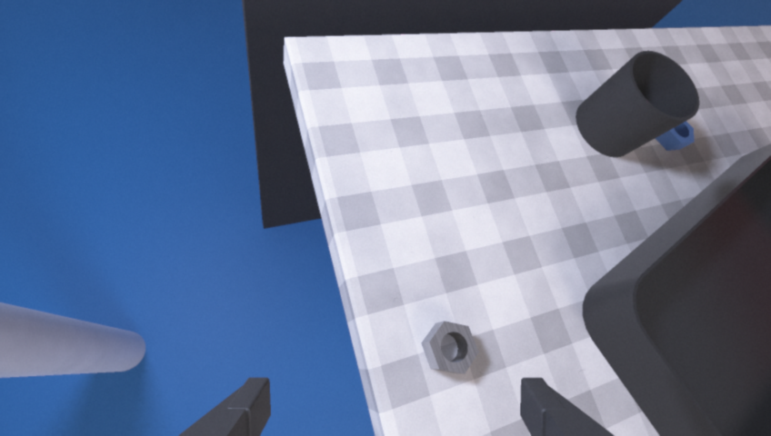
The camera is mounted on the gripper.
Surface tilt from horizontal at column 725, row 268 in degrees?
approx. 0°
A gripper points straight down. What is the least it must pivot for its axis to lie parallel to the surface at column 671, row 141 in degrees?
approx. 1°
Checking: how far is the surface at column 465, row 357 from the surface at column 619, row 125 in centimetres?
approx. 20.5 cm
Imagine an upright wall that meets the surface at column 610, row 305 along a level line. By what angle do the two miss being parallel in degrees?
approx. 0°
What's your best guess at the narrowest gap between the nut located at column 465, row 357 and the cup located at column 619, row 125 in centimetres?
approx. 19.0 cm
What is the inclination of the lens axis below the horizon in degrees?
approx. 65°
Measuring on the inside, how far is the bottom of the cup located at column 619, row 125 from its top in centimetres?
approx. 5.2 cm
